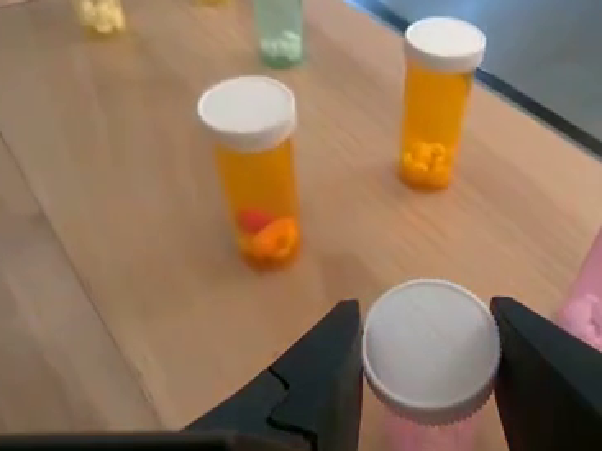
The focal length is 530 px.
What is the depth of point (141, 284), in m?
0.178
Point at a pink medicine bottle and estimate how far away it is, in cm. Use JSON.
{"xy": [428, 337], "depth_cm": 9.0}
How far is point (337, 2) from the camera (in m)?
0.317
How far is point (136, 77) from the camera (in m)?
0.256
